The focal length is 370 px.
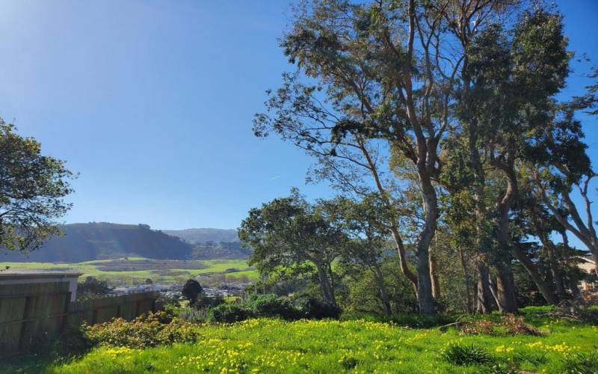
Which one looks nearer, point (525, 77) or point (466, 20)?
point (525, 77)

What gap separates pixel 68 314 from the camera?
10992 millimetres

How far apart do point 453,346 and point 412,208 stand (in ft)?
55.8

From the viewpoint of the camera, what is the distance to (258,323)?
48.0 feet

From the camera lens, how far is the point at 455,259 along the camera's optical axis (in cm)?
2894

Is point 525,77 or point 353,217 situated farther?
point 353,217

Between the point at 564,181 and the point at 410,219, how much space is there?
8.50 m

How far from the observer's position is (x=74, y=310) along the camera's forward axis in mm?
11992

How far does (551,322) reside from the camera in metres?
14.0

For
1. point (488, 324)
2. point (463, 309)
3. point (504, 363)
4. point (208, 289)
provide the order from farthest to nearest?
point (208, 289)
point (463, 309)
point (488, 324)
point (504, 363)

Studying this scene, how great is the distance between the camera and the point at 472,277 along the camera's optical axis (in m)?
31.0

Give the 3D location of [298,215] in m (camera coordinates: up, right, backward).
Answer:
(-2.26, -0.03, -30.12)

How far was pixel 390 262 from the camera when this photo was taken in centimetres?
3522

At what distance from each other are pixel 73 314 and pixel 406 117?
57.3ft

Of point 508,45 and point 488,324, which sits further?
point 508,45

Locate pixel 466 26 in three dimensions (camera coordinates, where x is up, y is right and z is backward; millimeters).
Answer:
(8988, 9365, -20953)

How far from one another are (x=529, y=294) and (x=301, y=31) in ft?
118

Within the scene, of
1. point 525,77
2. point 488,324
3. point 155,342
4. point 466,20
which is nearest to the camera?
point 155,342

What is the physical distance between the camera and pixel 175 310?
1962 cm

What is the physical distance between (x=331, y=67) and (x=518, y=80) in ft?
31.0

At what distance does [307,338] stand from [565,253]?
29.3 m

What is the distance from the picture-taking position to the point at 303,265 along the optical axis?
33.6 metres

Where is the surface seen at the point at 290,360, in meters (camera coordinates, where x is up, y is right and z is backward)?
(-3.64, -0.18, -7.82)
